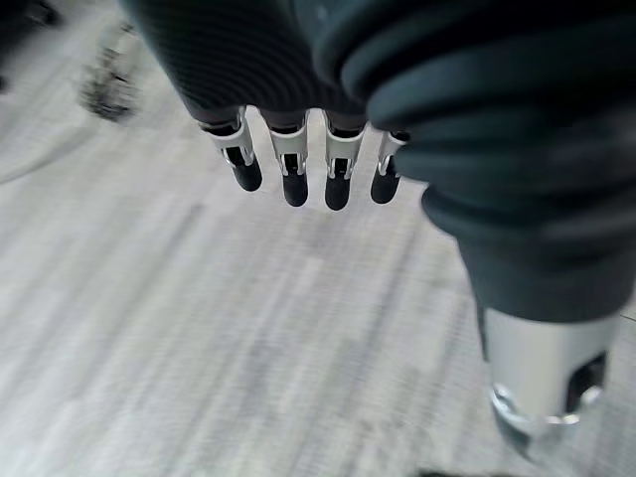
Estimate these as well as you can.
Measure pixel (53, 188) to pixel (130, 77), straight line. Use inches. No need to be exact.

They're about 13in apart.

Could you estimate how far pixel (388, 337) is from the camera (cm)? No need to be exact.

That's 43cm.

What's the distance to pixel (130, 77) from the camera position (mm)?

The camera is 743mm from pixel (130, 77).

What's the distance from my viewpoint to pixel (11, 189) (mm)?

It's roughly 678mm from the lens.

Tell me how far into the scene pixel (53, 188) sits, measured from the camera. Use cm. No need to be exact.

Depth: 66cm.

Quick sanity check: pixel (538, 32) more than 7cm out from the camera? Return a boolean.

False

